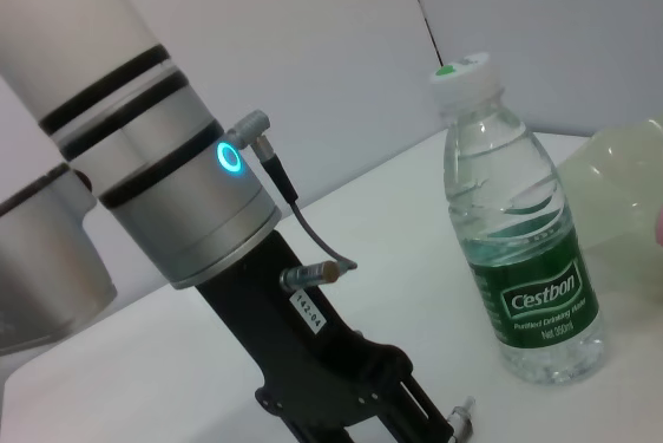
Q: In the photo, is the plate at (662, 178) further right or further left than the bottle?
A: Right.
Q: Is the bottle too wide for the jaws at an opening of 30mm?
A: Yes.
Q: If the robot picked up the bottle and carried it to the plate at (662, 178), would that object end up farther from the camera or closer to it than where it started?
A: Farther.
